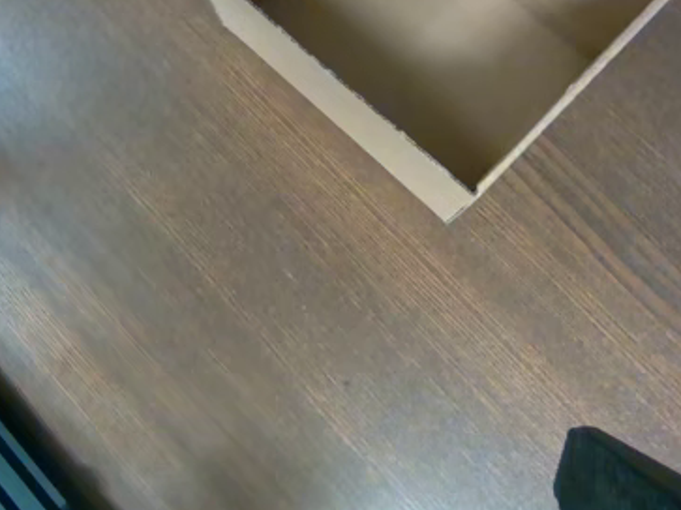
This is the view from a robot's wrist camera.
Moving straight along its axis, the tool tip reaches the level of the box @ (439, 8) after 13.0 inches.
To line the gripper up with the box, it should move 4.1 inches to the right and 1.5 inches up.
